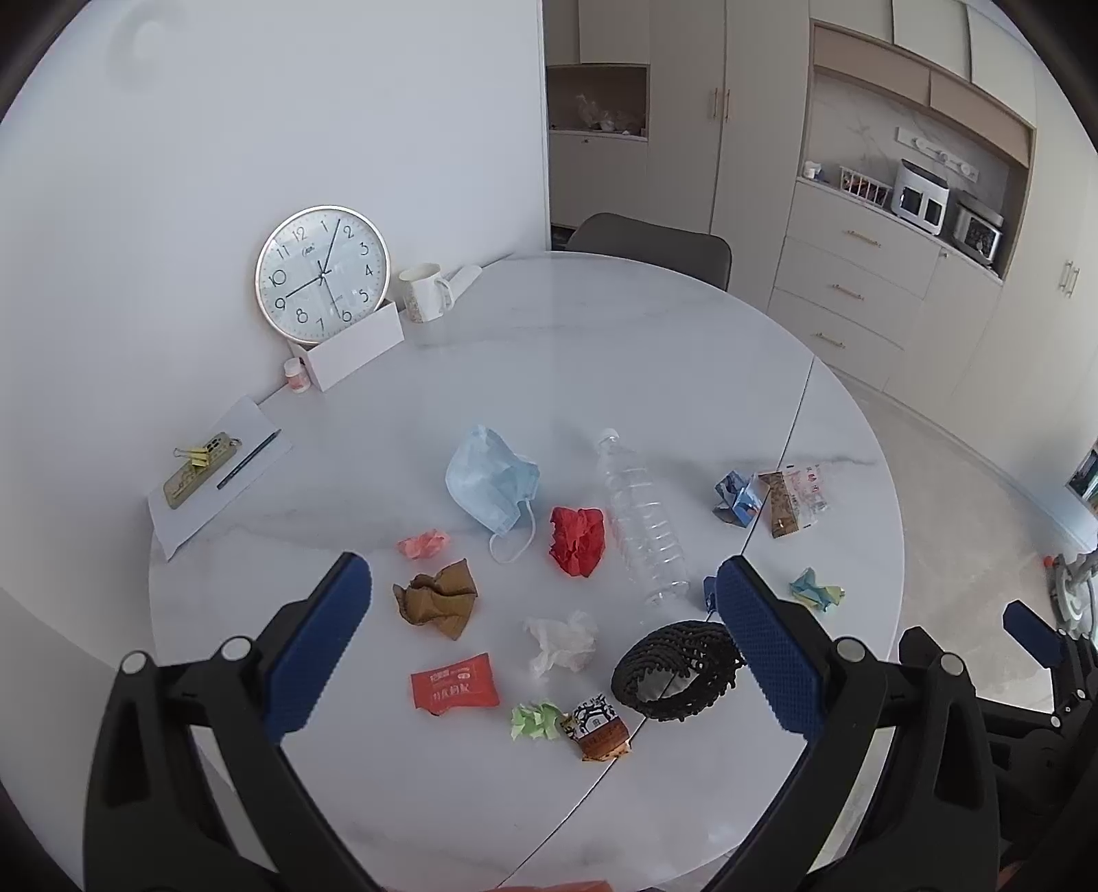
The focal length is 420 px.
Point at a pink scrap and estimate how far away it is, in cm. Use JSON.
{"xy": [429, 543], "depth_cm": 45.2}
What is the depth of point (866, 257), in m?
1.406
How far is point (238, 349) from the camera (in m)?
0.596
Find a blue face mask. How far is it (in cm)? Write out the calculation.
Position in the image: (489, 481)
Edges: (467, 512), (536, 465)
Size in the image = sqrt((536 - 467)^2 + (512 - 465)^2) = 83 px
Actual size ≈ 9.7 cm
Depth = focal length * actual size / size in the image = 420 * 9.7 / 83 = 49.1 cm
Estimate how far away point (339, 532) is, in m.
0.479
